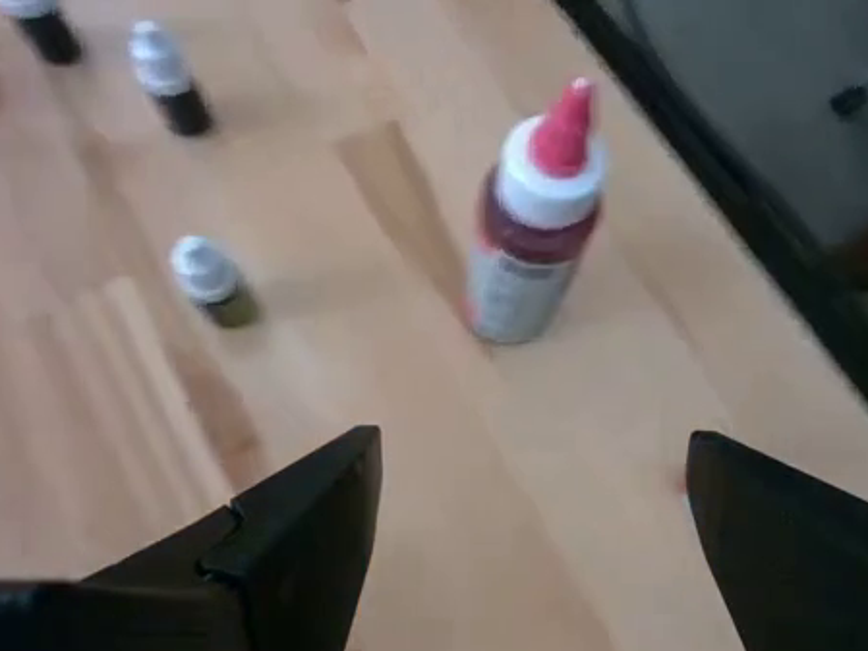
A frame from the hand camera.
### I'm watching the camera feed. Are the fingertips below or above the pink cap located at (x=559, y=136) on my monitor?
The fingertips appear below the pink cap located at (x=559, y=136) in the photo.

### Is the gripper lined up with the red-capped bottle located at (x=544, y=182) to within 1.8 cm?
no

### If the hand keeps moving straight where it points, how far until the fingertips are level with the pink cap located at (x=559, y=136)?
About 0.061 m.

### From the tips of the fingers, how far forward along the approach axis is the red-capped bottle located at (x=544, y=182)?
The red-capped bottle located at (x=544, y=182): 0.066 m.

